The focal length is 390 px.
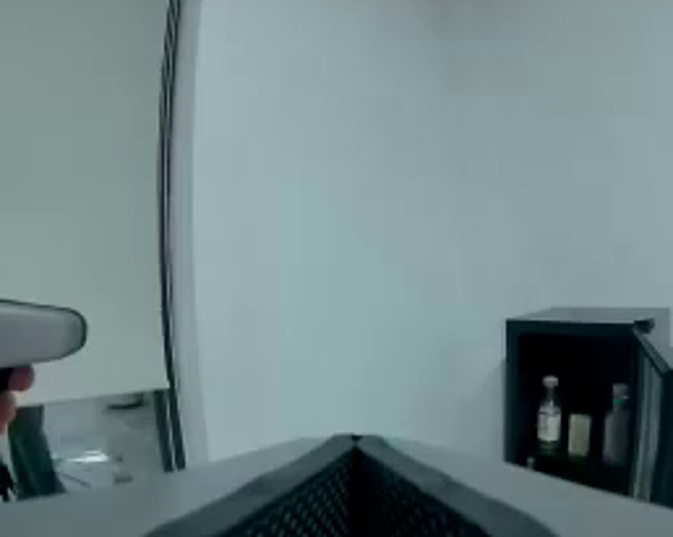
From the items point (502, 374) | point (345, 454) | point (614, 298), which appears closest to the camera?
point (345, 454)

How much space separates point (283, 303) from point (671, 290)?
1105mm

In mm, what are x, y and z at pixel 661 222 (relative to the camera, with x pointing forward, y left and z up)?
(933, -946, 128)

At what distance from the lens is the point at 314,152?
106.6 cm

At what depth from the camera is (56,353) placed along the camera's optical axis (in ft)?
0.569

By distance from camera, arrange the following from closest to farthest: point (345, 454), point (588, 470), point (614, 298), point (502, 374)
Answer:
point (345, 454)
point (588, 470)
point (614, 298)
point (502, 374)

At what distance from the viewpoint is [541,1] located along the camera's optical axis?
1.155 metres

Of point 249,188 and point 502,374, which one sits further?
point 502,374

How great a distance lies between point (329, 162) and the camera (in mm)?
1098

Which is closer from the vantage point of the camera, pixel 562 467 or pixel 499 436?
pixel 562 467

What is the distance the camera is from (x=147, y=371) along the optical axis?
3.106ft

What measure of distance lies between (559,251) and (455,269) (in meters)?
0.381

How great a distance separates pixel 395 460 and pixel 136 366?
100.4 cm

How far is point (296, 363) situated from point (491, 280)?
0.778 metres

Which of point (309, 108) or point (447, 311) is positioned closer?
point (309, 108)

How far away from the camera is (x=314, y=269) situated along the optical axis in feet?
3.440

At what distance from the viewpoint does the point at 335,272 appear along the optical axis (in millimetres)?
1091

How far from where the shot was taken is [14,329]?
15.6cm

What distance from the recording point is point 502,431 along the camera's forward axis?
1315 mm

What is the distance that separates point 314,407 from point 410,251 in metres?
0.588

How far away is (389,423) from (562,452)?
1.702 ft

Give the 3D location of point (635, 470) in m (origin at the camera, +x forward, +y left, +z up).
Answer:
(0.659, -0.630, -0.442)

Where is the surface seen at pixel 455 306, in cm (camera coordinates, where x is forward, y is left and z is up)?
(140.7, -43.7, -14.2)
